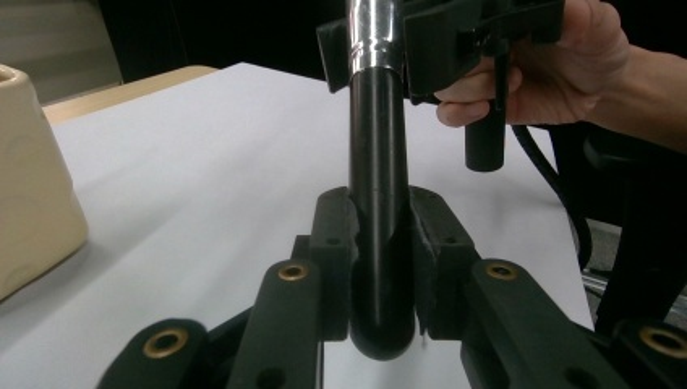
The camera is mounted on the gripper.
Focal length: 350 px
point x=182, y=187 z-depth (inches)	11.4
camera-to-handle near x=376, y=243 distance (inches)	3.5
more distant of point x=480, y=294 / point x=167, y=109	point x=167, y=109
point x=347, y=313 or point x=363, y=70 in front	point x=347, y=313
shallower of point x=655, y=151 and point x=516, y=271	point x=516, y=271
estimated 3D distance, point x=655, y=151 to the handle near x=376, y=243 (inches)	16.0
